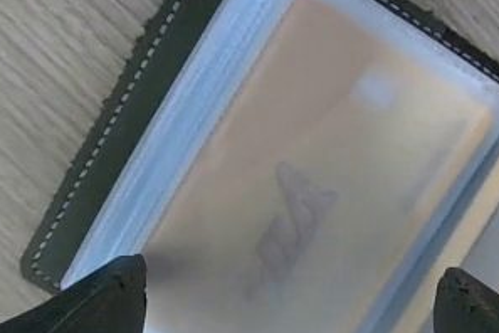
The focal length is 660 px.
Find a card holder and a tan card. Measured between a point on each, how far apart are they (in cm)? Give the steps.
Card holder: at (304, 150), depth: about 15.2 cm
Tan card: at (341, 142), depth: about 15.2 cm
Gap in the image plane: about 0.9 cm
Depth gap = 15.2 - 15.2 = 0.0 cm
Total distance = sqrt(gap in the image plane^2 + depth gap^2) = sqrt(0.9^2 + 0.0^2) = 0.9 cm
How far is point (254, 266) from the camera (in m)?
0.16
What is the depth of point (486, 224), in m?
0.16
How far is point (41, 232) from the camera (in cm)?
15.7
